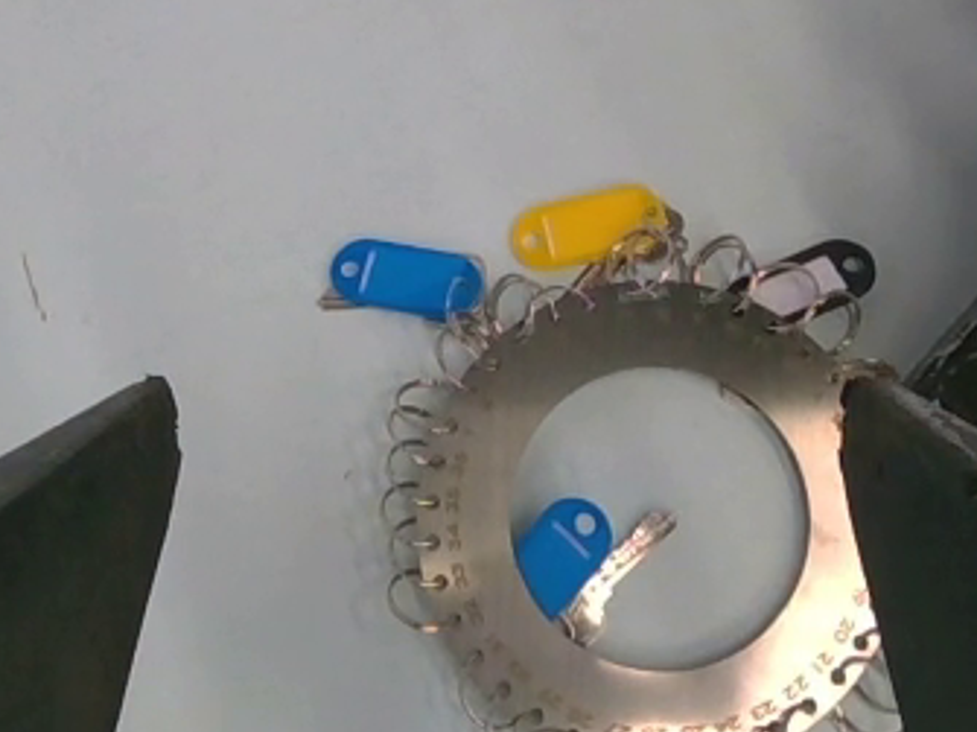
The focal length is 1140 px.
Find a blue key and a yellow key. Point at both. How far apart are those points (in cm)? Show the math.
Blue key: at (406, 275), depth ≈ 35.8 cm
Yellow key: at (587, 223), depth ≈ 36.3 cm
Offset across the image ≈ 5.9 cm
Depth offset = 36.3 − 35.8 = 0.5 cm
Distance = √(offset across the image² + depth offset²) = √(5.9² + 0.5²) = 5.9 cm
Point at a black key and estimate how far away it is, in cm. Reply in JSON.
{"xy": [818, 275], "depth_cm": 35.3}
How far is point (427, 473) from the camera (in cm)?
33.6
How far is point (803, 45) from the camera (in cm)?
38.3
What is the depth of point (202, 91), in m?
0.39
